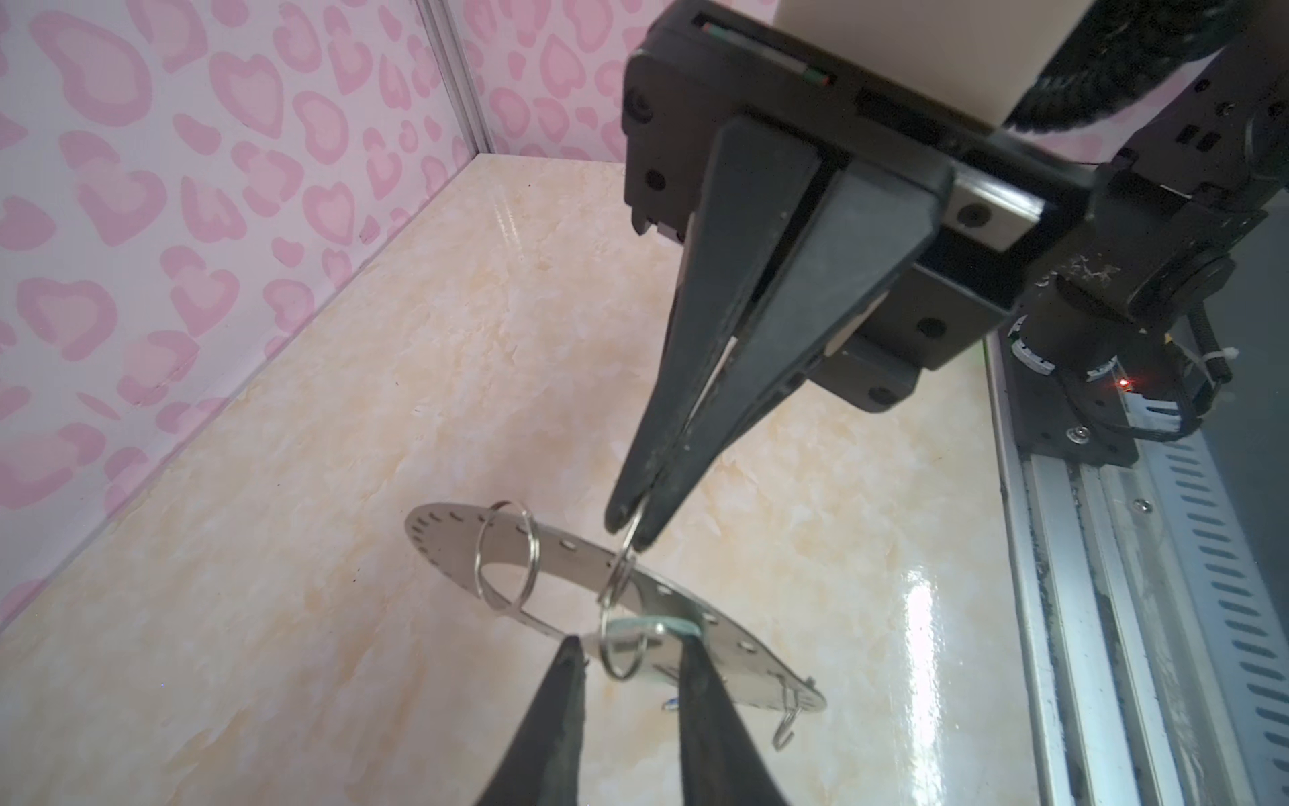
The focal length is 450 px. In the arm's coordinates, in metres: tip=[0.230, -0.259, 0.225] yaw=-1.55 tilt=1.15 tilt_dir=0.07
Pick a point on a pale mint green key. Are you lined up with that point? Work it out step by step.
Pale mint green key: pixel (656, 623)
Spot straight below the gripper: (637, 669)
Gap right in the picture: about 0.006 m
Gap up in the picture: about 0.006 m
Picture right, in the arm's axes = (cos(yaw), sin(yaw)) = (cos(-1.55), sin(-1.55)) = (0.021, -1.000)
Picture up, in the arm's axes = (-sin(yaw), cos(yaw)) = (1.000, 0.021)
Move = gap right * picture right + gap up * picture up = 0.006 * (0.021, -1.000) + 0.006 * (1.000, 0.021) = (0.006, -0.006) m
New position = tip + move = (0.230, -0.259) + (0.006, -0.006) = (0.236, -0.265) m
Distance to move = sqrt(0.006^2 + (-0.006)^2) = 0.008 m
Lined up (within 0.02 m)? 0.008 < 0.02, so yes
